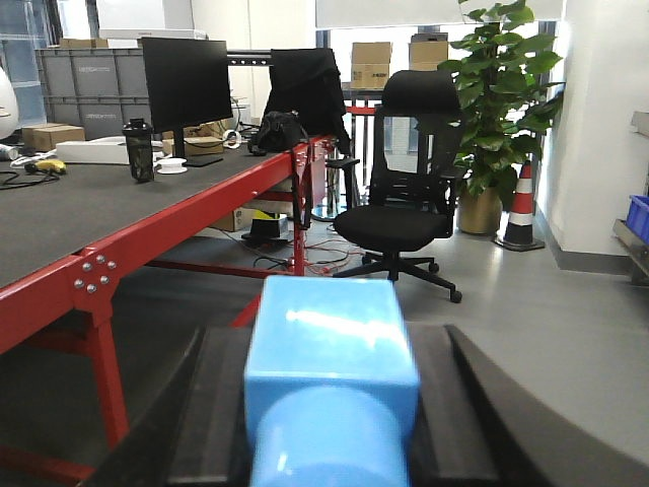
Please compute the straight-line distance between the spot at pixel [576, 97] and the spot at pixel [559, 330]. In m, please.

1.24 m

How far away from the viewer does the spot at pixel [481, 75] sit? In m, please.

2.97 m

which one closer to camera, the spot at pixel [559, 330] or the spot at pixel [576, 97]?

the spot at pixel [559, 330]

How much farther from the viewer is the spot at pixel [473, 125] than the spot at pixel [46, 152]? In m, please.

0.87 m

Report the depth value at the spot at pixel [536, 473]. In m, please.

0.06 m

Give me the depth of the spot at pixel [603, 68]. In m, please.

2.38 m

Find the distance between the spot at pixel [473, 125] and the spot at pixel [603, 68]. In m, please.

0.77 m

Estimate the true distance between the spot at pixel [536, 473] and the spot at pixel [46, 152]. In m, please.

2.43 m

